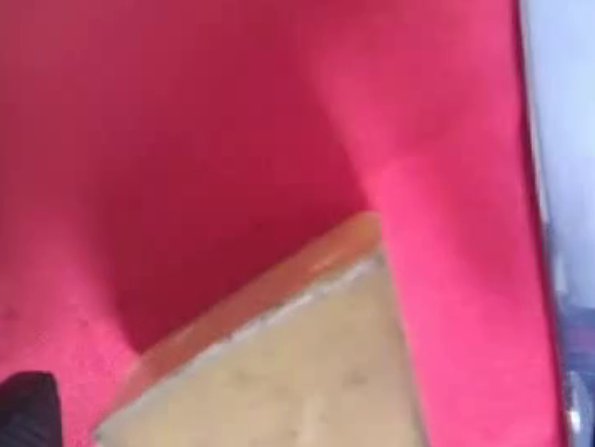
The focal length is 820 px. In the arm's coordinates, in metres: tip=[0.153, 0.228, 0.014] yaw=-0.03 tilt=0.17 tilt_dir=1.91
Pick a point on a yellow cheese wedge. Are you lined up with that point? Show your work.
Yellow cheese wedge: at (270, 419)
Where the gripper would land: (321, 423)
Offset right in the image ≈ -0.006 m
Offset up in the image ≈ 0.003 m
Image right, in the arm's axes = (cos(yaw), sin(yaw)) = (cos(-0.03), sin(-0.03)) = (1.000, -0.030)
Image up, in the arm's axes = (-sin(yaw), cos(yaw)) = (0.030, 1.000)
Move = offset right · image right + offset up · image up = -0.006 · (1.000, -0.030) + 0.003 · (0.030, 1.000) = (-0.006, 0.003) m
Goal = tip + move = (0.153, 0.228) + (-0.006, 0.003) = (0.147, 0.231) m
Length of the move = √((-0.006)² + 0.003²) = 0.007 m
Lined up (within 0.02 m)? 0.007 < 0.02, so yes
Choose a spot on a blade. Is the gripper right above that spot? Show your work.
Blade: at (582, 119)
Where the gripper would land: (321, 423)
Offset right in the image ≈ 0.042 m
Offset up in the image ≈ 0.042 m
Image right, in the arm's axes = (cos(yaw), sin(yaw)) = (cos(-0.03), sin(-0.03)) = (1.000, -0.030)
Image up, in the arm's axes = (-sin(yaw), cos(yaw)) = (0.030, 1.000)
Move = offset right · image right + offset up · image up = 0.042 · (1.000, -0.030) + 0.042 · (0.030, 1.000) = (0.043, 0.041) m
Goal = tip + move = (0.153, 0.228) + (0.043, 0.041) = (0.196, 0.269) m
Length of the move = √(0.043² + 0.041²) = 0.059 m
Lined up (within 0.02 m)? 0.059 ≥ 0.02, so no
